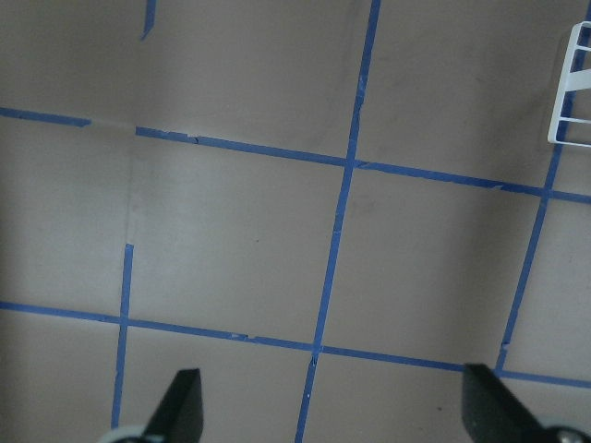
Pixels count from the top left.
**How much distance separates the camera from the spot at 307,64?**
18.9 inches

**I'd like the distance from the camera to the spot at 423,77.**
19.0 inches

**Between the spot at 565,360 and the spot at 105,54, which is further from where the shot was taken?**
The spot at 565,360

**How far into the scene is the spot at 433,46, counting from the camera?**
18.8 inches

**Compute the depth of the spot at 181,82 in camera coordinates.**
19.0 inches

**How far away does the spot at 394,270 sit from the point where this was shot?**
20.8 inches

